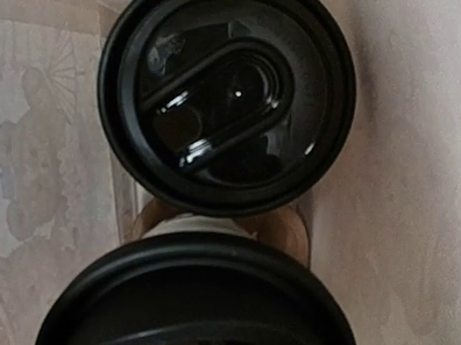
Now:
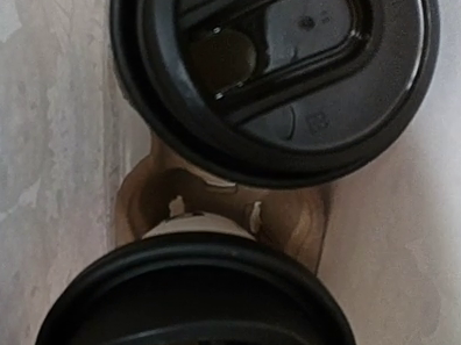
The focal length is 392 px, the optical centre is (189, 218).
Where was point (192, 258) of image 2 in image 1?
moved
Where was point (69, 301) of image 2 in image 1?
on the gripper
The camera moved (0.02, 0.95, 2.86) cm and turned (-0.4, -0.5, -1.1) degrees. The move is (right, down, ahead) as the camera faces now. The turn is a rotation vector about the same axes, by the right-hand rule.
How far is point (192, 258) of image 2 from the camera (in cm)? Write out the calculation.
Match in image 1: it moved, so can't triangulate
Depth by eye ≈ 9.3 cm
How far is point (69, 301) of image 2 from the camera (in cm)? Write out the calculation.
Match in image 1: it moves with the camera, so can't triangulate
Depth by eye ≈ 9.3 cm
